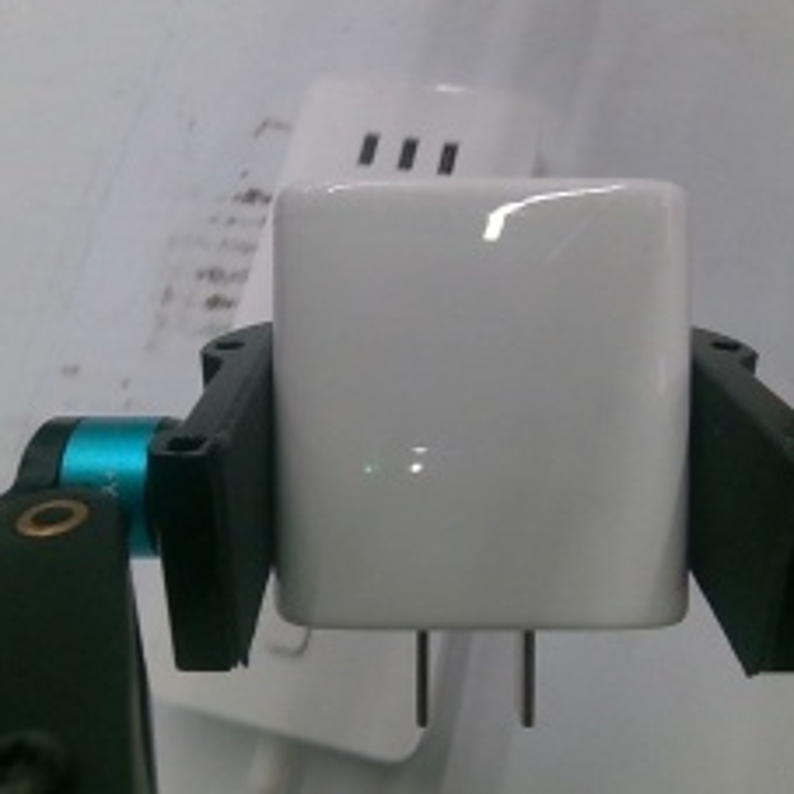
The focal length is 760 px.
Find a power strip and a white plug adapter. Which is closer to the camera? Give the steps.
Power strip: at (323, 690), depth ≈ 20.7 cm
White plug adapter: at (480, 320), depth ≈ 8.9 cm
Comparison: 8.9 < 20.7
Closer to the camera: white plug adapter
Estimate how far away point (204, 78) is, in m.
0.32
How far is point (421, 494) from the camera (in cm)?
8.9
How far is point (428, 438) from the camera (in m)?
0.09
